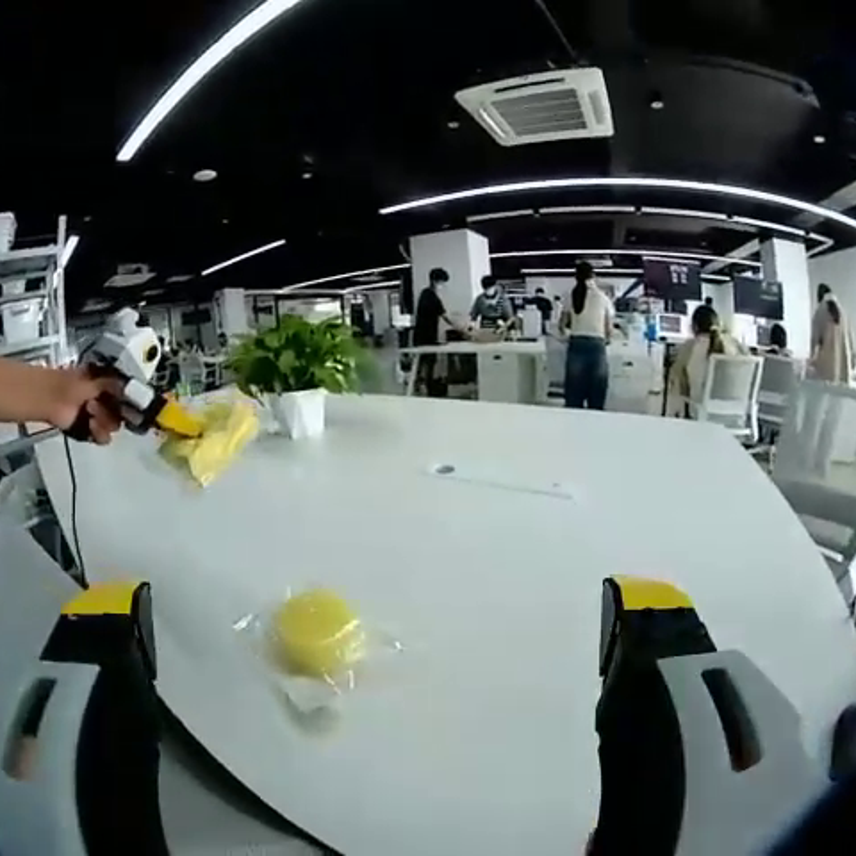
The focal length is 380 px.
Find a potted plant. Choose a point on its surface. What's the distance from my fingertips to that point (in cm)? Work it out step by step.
Where the fingertips would meet: pixel (408, 575), depth ≈ 12.8 cm
Potted plant: pixel (300, 361), depth ≈ 91.7 cm
Ahead = object depth - fingertip depth = 91.7 - 12.8 = 78.9 cm
Right of the fingertips ≈ -20.1 cm
Down from the fingertips ≈ -20.7 cm
Straight-line distance = sqrt(ahead^2 + right^2 + down^2) = sqrt(78.9^2 + (-20.1)^2 + (-20.7)^2) = 84.0 cm
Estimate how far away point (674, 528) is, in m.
0.40
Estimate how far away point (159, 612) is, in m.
0.34
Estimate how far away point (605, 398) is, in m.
2.45
